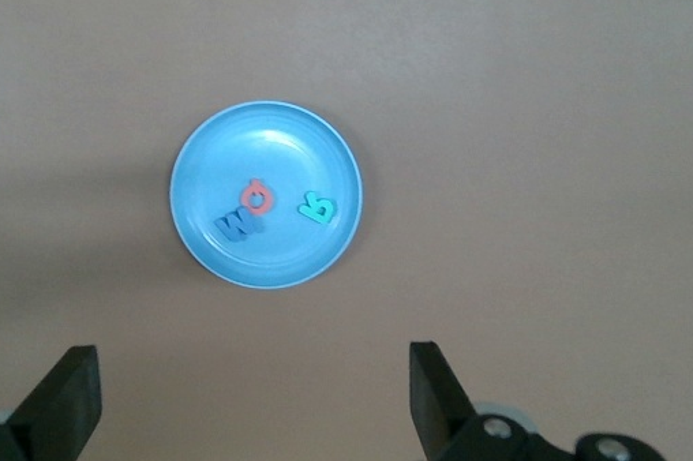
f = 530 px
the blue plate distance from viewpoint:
56.1 centimeters.
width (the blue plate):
19.7 centimeters.
